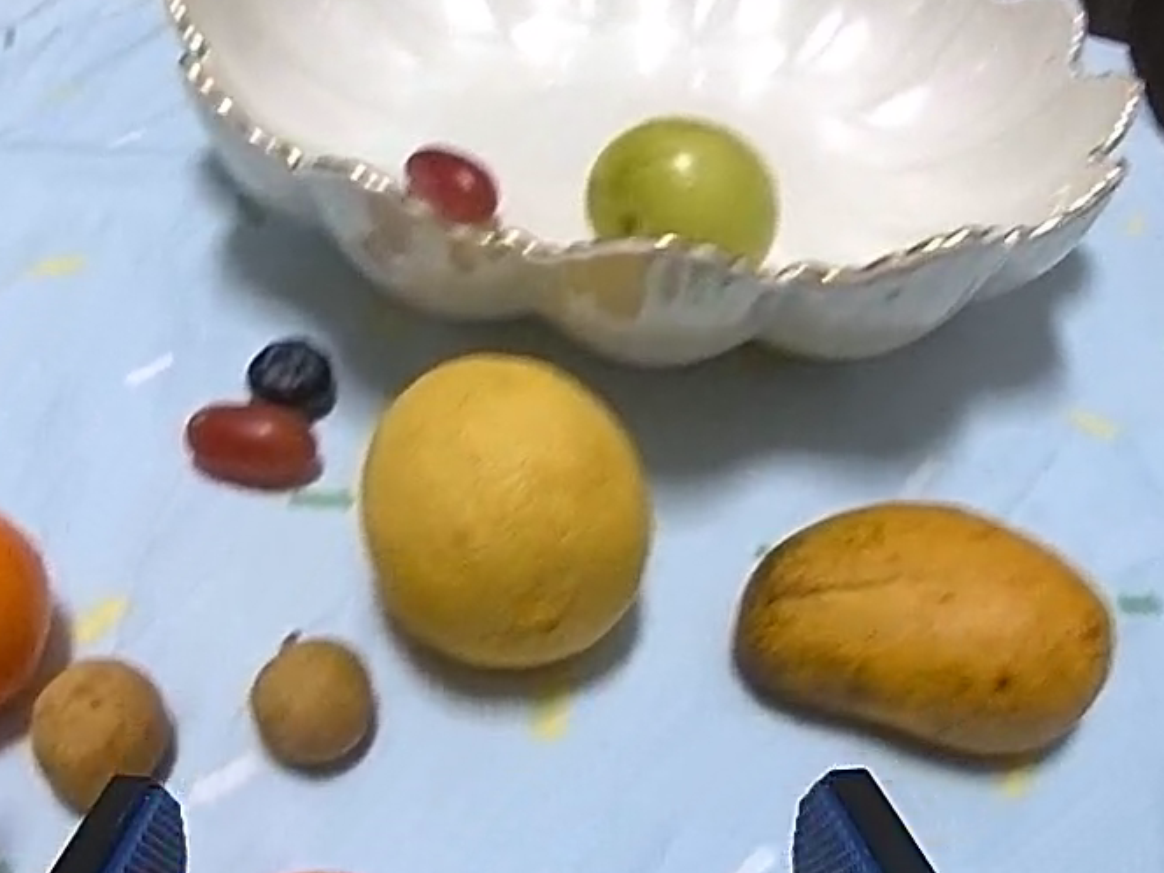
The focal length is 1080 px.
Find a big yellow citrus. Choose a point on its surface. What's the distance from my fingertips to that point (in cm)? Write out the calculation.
Where the fingertips would meet: pixel (494, 801), depth ≈ 12.9 cm
Big yellow citrus: pixel (509, 509), depth ≈ 18.0 cm
Forward = object depth - fingertip depth = 18.0 - 12.9 = 5.1 cm
Right of the fingertips ≈ 0.3 cm
Down from the fingertips ≈ -3.6 cm
Total distance = √(forward² + right² + down²) = √(5.1² + 0.3² + (-3.6)²) = 6.2 cm
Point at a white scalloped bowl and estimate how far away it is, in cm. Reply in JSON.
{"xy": [912, 67], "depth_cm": 33.8}
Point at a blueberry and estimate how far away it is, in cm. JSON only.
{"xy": [293, 377], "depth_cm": 25.0}
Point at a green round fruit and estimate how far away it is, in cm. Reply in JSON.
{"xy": [679, 190], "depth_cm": 24.5}
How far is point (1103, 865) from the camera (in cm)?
18.0
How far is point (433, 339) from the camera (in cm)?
27.3
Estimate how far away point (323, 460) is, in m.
0.247
